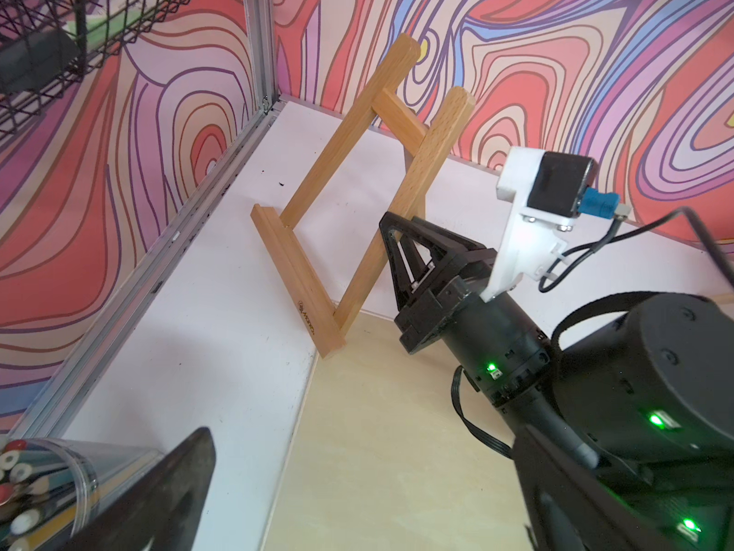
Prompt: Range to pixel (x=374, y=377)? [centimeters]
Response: 36.3cm

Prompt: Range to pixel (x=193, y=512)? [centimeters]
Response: 8.5cm

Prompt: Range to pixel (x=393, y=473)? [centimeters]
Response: 32.2cm

